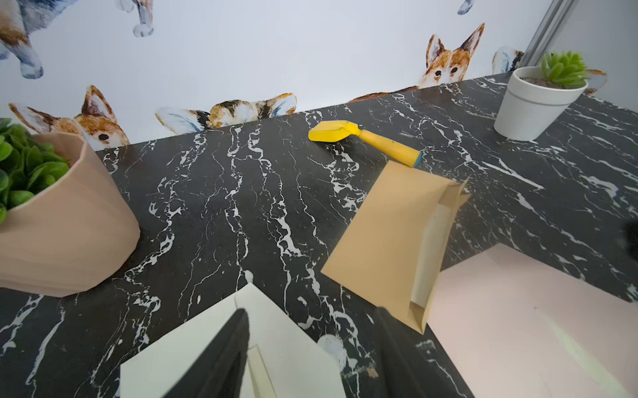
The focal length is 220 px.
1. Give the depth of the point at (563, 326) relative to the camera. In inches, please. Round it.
roughly 8 in
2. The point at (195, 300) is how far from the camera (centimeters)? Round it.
roughly 23 cm
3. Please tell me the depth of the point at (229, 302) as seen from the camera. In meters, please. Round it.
roughly 0.23 m
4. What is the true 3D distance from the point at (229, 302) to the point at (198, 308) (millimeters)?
roughly 32 mm
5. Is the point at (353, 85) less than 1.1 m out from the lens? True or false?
true
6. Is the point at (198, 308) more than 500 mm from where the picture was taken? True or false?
false
